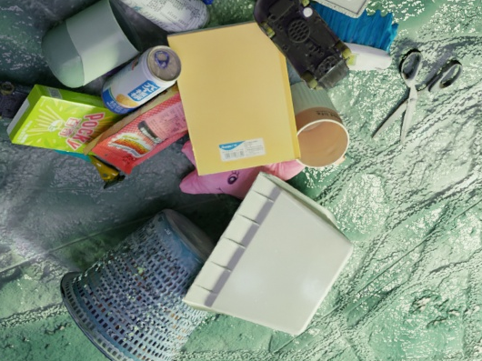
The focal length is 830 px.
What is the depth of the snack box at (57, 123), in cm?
112.9
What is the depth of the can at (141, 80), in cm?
108.5
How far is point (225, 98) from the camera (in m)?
1.093
